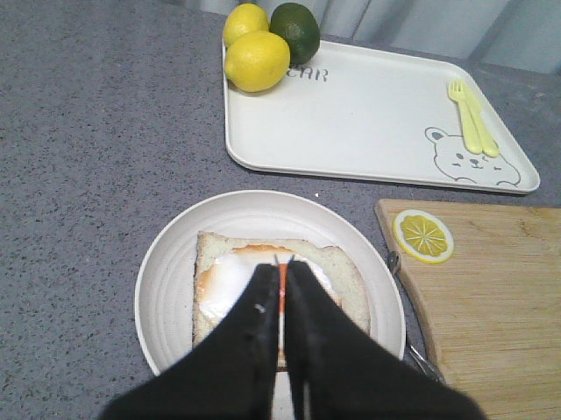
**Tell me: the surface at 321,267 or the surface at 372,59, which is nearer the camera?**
The surface at 321,267.

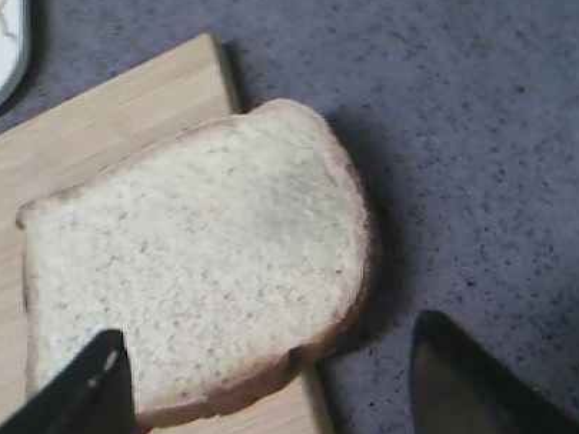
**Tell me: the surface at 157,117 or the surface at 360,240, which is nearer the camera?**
The surface at 360,240.

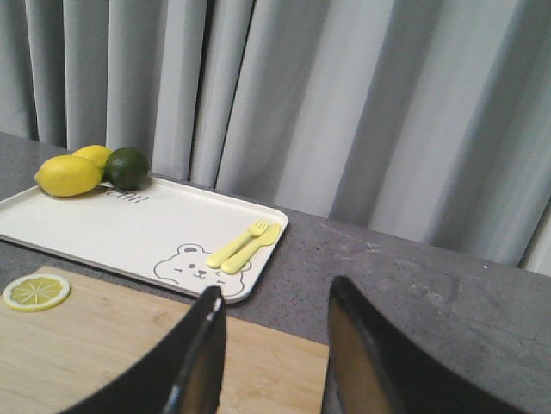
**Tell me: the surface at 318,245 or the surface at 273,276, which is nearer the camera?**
The surface at 273,276.

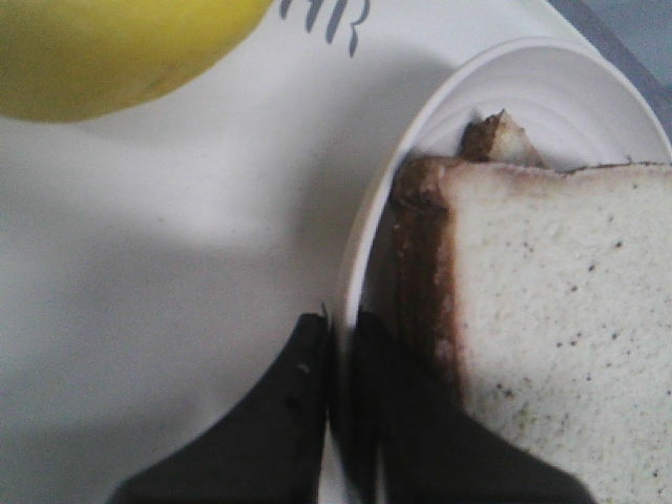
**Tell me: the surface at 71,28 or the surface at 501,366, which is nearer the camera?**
The surface at 71,28.

